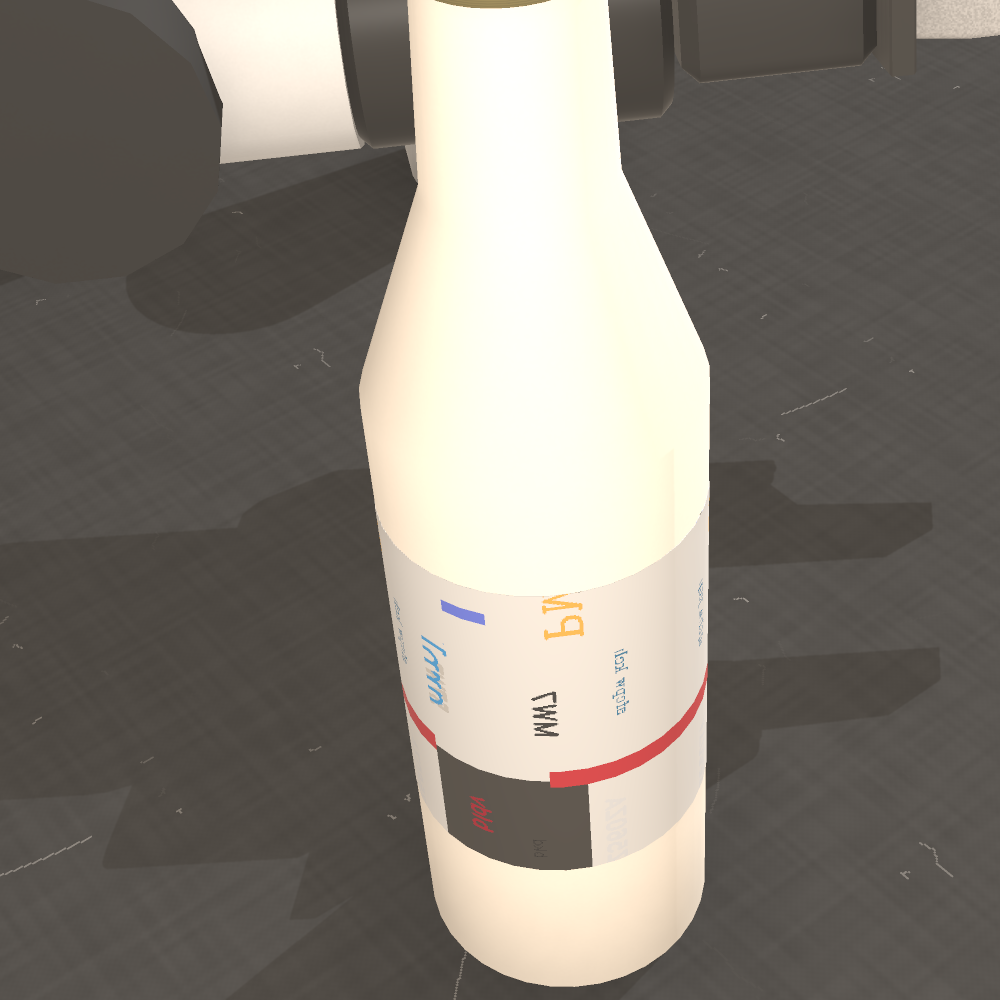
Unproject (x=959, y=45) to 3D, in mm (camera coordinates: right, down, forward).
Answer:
(166, -164, 666)

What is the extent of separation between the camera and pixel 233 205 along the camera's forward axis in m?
0.619

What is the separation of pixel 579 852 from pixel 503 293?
12.5 centimetres

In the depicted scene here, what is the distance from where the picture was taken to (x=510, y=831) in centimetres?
35.2

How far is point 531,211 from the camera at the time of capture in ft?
0.899

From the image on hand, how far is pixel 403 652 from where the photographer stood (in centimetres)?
34.2

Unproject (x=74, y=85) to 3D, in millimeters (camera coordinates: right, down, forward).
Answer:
(-97, -95, 421)

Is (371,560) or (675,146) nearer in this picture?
(371,560)

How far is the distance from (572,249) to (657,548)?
58 millimetres

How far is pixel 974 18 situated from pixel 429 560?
0.669ft

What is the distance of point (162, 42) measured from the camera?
41.6cm

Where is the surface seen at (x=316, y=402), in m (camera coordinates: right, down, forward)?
(-0.053, -0.028, 0.536)

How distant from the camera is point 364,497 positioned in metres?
0.504

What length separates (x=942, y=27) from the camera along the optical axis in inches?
16.77

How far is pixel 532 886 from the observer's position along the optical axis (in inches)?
14.26

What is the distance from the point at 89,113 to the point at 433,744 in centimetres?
17.7

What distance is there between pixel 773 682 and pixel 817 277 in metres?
0.169

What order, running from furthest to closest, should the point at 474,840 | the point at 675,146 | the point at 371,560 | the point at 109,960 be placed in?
the point at 675,146 > the point at 371,560 > the point at 109,960 > the point at 474,840

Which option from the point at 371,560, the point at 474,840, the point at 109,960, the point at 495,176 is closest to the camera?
the point at 495,176

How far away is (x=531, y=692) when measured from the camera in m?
0.324

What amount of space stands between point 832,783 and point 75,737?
0.592ft

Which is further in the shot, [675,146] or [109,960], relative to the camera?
[675,146]

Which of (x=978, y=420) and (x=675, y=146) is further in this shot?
(x=675, y=146)
